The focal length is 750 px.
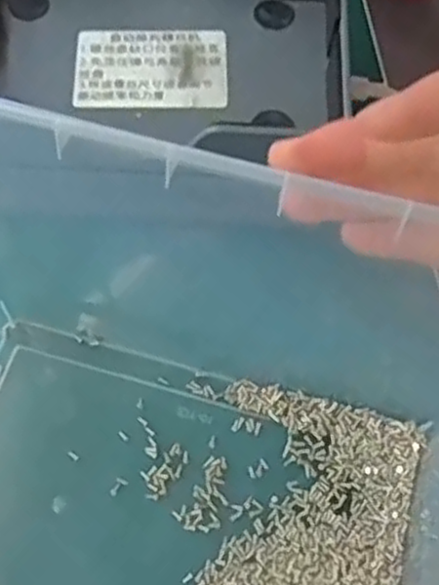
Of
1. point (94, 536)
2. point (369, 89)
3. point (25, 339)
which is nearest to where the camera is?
point (94, 536)

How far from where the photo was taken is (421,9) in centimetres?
158.8

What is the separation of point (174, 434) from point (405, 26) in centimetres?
151.3

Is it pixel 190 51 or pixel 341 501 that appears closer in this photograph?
pixel 341 501

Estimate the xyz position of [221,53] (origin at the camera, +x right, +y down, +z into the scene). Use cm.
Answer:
(0.1, -9.6, 30.6)

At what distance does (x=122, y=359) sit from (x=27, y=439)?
46 mm

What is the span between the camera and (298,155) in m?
0.19

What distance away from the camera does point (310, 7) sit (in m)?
0.32

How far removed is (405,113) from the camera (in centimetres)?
16.0

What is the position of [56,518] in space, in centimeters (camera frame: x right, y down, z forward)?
(-5.7, 7.9, 25.8)

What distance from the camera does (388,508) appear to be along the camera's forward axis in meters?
0.26

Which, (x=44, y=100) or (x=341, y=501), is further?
(x=44, y=100)

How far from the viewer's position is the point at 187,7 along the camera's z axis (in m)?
0.32

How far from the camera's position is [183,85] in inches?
11.80

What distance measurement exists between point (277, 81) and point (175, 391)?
13.1cm

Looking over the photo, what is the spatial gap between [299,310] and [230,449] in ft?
0.20

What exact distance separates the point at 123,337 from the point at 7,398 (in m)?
0.05

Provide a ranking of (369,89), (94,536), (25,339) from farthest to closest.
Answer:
(369,89), (25,339), (94,536)

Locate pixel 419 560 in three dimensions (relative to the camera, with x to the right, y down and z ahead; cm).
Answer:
(6.6, 8.8, 24.8)

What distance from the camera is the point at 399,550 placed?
0.821 ft

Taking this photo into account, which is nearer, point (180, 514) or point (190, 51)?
point (180, 514)

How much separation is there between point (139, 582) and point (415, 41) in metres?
1.56

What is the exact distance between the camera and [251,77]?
0.30m
